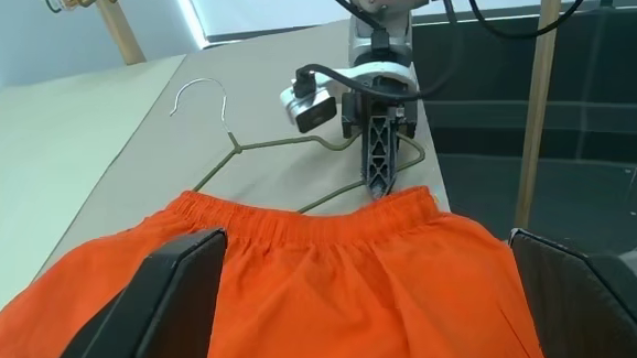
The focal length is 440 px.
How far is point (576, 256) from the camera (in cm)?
8.0
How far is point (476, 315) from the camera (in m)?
0.279
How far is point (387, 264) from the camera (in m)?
0.321
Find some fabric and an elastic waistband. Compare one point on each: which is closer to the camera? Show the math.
Fabric: at (374, 336), depth ≈ 28.7 cm
Elastic waistband: at (406, 209), depth ≈ 35.5 cm
Comparison: 28.7 < 35.5
Closer to the camera: fabric
